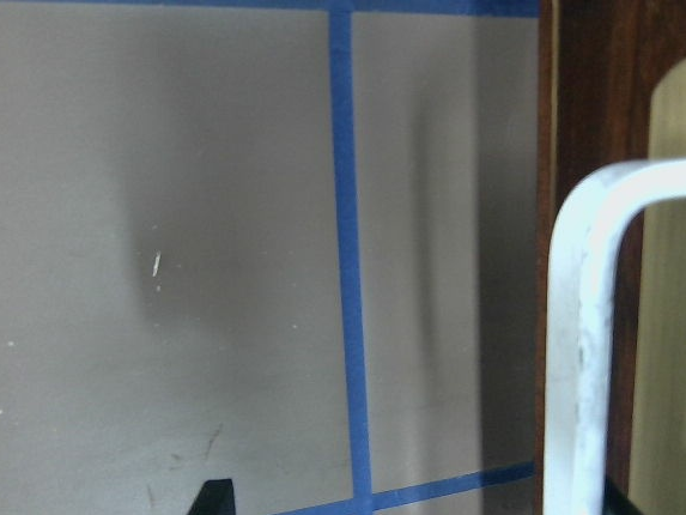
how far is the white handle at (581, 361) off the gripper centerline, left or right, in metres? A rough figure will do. right: 0.04
